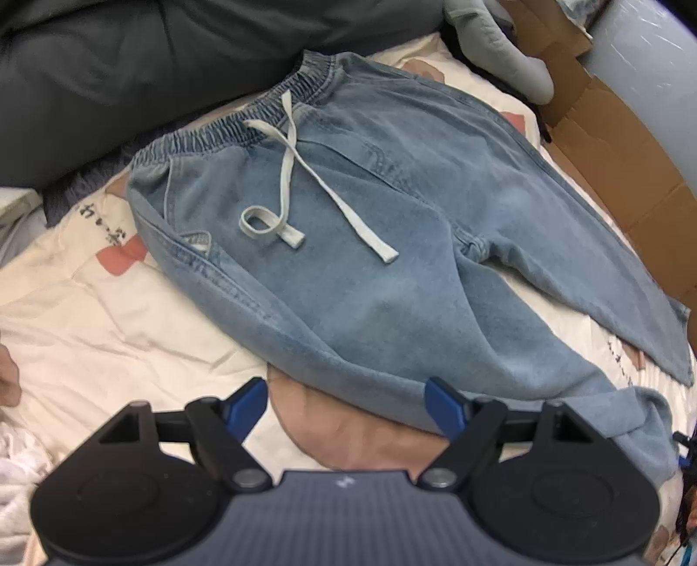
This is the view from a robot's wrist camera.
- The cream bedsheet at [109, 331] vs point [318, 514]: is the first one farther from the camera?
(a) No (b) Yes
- b
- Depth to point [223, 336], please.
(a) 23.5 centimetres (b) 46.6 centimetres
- a
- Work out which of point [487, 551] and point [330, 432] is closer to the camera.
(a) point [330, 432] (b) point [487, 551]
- b
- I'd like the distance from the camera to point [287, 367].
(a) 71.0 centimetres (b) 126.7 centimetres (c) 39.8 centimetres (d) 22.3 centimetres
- d
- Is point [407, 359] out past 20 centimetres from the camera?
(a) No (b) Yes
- b
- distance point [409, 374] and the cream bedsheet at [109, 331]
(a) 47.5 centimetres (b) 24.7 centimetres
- b
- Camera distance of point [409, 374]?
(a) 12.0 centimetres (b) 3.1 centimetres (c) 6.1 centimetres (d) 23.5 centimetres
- d
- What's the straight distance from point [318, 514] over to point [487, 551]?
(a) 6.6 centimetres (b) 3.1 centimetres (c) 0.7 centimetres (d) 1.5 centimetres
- b
